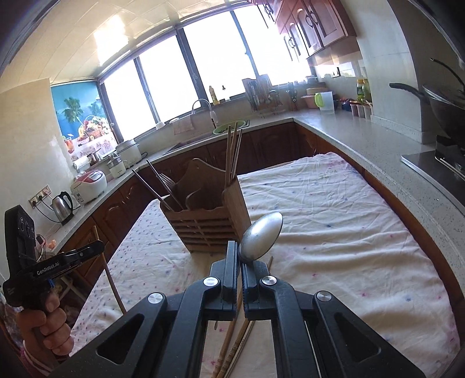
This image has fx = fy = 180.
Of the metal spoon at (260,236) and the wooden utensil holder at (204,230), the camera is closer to the metal spoon.
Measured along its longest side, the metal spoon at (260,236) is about 4 centimetres.
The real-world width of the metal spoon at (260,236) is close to 2 centimetres.
